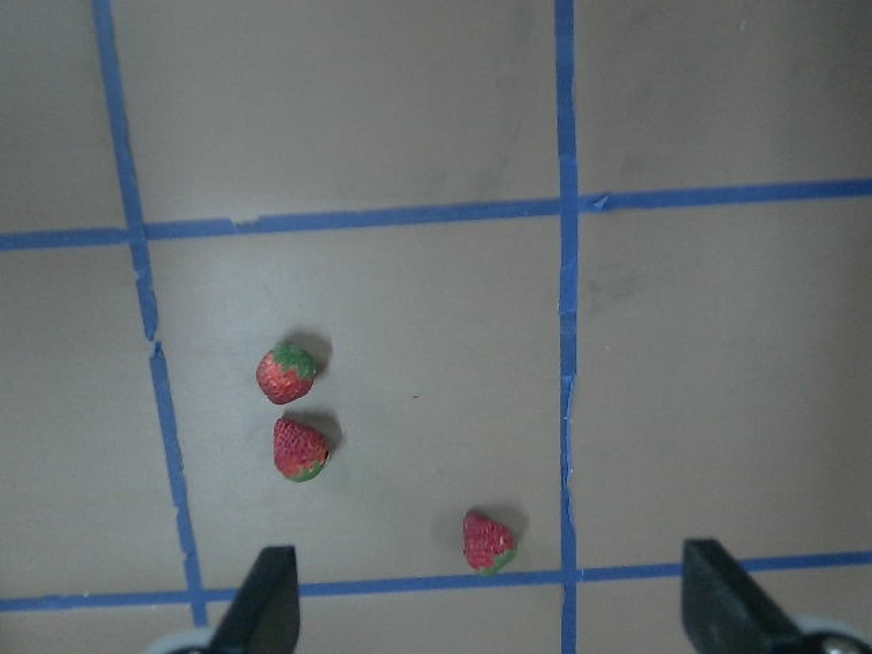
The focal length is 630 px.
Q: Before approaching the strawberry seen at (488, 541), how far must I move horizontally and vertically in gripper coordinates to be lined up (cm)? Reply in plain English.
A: Aligning the claw with the strawberry seen at (488, 541) in the end effector's frame takes 1.6 cm right and 9.1 cm down.
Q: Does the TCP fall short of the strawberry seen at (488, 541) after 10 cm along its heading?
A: yes
